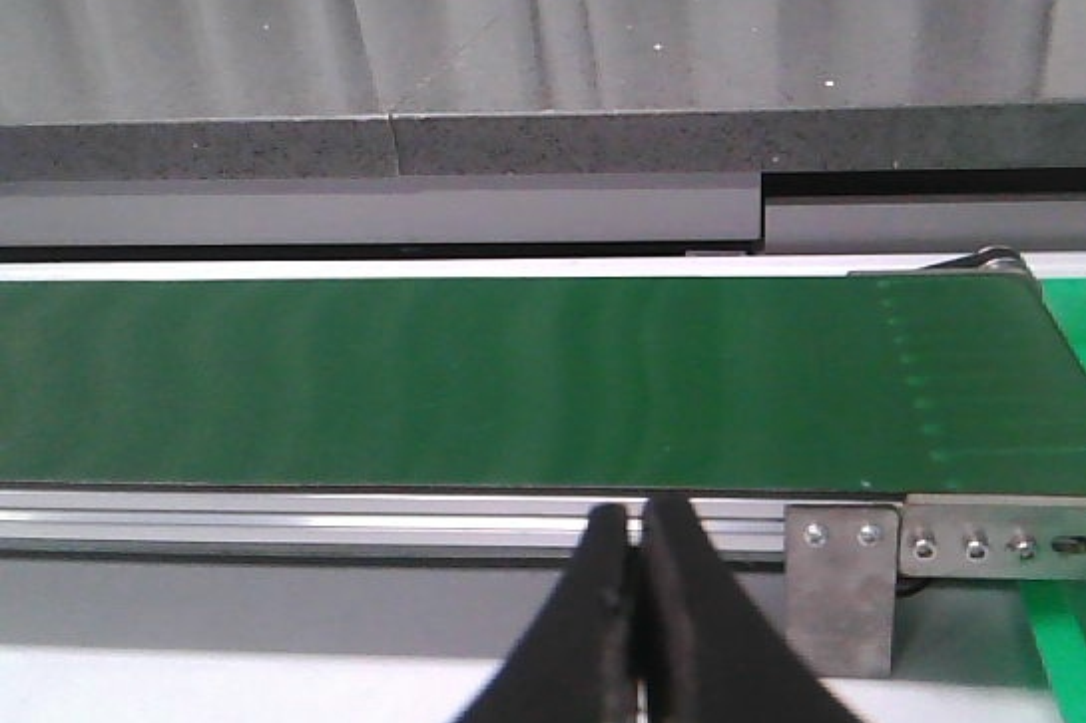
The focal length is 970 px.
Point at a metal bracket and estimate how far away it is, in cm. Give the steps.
Position in the image: (839, 546)
Edges: (788, 590), (893, 590)
Size in the image = 893 - 788 = 105 px
Real size ≈ 3.3 cm
Depth = focal length * real size / size in the image = 970 * 3.3 / 105 = 30.5 cm
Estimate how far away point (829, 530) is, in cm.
30.1
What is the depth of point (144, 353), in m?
0.408
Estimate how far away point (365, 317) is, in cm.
42.1
